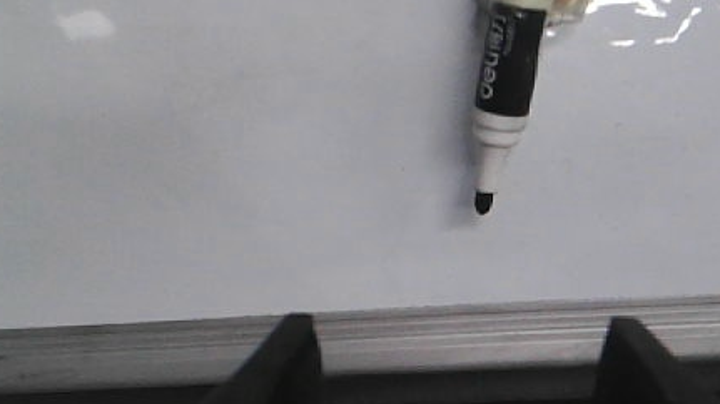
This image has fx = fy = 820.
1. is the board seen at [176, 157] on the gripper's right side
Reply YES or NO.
NO.
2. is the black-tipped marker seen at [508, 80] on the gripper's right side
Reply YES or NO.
YES.
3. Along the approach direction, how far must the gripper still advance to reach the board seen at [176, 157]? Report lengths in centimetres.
11.7 centimeters.
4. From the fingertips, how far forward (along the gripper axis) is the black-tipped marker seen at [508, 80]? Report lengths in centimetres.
9.8 centimeters.
